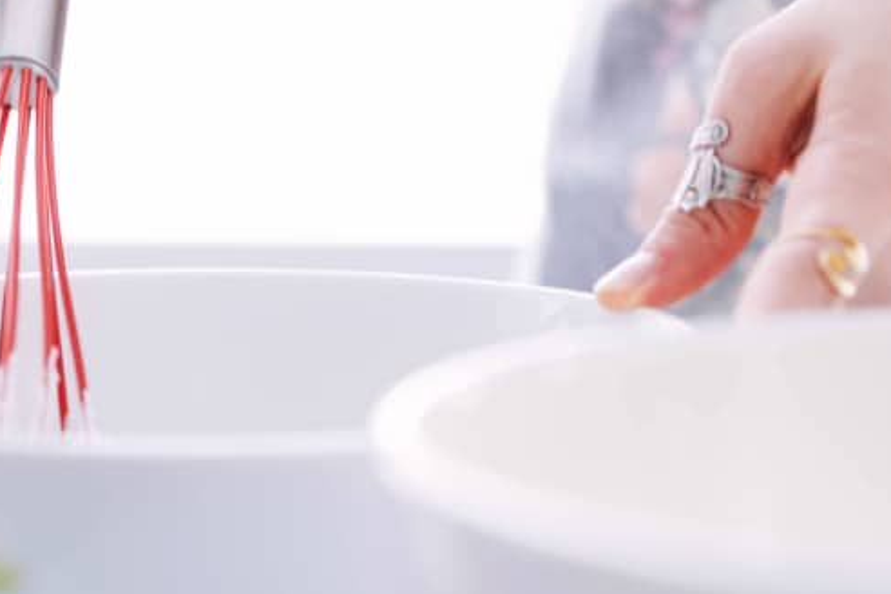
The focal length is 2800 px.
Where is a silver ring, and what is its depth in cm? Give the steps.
Location: (718, 174)
Edge pixels: (689, 147), (763, 207)
Apparent size = √((763 − 689)² + (207 − 147)²) = 95 px
Physical size ≈ 2.4 cm
Depth = focal length × physical size ÷ apparent size = 2800 × 2.4 ÷ 95 = 70.7 cm
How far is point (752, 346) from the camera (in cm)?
54.9
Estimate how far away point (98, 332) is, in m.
0.749
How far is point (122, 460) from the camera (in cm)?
50.4
